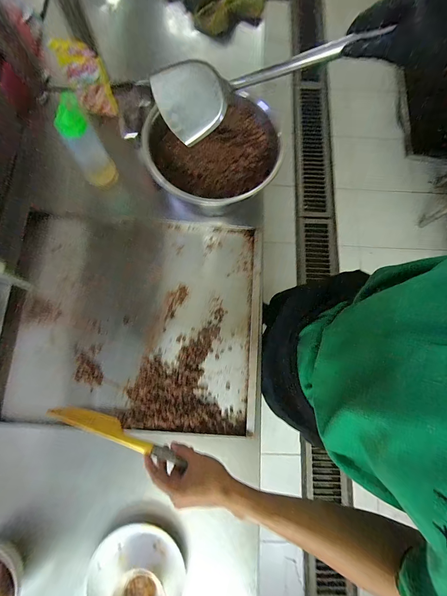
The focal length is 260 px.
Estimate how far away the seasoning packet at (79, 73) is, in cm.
69.3
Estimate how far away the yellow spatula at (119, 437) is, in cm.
48.6
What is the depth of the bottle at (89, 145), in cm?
66.0
